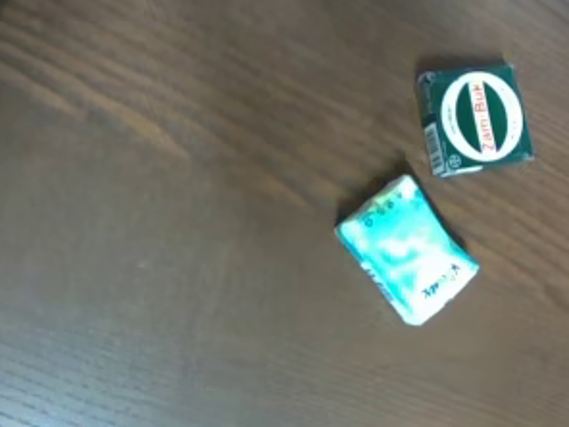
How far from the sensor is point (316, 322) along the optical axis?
373 millimetres

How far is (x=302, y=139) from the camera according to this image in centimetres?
38.7

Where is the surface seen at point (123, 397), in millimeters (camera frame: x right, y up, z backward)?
(-85, -99, -351)

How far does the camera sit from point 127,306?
35.8cm

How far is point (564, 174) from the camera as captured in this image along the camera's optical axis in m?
0.413

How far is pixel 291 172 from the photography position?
0.383m

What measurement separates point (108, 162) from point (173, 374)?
0.122 m

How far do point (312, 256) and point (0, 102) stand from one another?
185mm

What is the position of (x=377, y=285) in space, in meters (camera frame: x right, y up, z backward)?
(0.055, -0.042, -0.362)

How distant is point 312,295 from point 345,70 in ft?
0.467

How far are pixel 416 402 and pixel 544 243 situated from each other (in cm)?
14.0

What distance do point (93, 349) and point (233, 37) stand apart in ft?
0.639

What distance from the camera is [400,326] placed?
0.380 metres

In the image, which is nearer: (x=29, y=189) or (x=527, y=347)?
(x=29, y=189)

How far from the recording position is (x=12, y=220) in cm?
35.6

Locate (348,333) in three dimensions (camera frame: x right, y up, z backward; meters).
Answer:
(0.040, -0.073, -0.375)

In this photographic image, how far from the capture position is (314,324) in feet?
1.221

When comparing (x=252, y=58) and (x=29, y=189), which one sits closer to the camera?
(x=29, y=189)

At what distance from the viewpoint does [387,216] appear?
355mm

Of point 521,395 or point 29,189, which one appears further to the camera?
point 521,395

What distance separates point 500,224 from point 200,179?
0.636 feet
